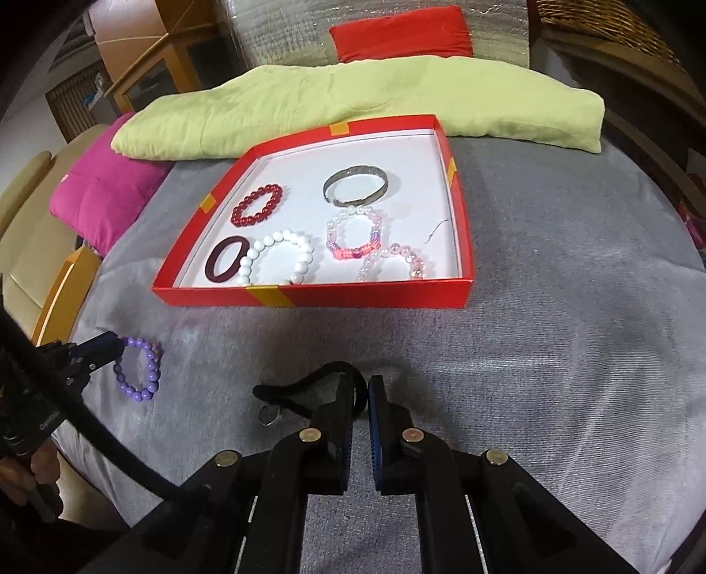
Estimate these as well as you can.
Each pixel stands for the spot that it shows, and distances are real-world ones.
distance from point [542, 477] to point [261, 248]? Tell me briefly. Somewhere around 259 millimeters.
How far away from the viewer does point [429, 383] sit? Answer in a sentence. It's roughly 141 millimeters from the lens.
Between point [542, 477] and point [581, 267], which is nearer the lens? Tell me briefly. Should be point [542, 477].
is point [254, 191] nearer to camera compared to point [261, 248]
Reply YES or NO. NO
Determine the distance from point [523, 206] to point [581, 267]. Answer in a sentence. They're about 78 millimeters apart.
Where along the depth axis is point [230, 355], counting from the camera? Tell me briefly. Estimated at 178 millimeters.
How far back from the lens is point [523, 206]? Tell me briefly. 200 millimeters or so.
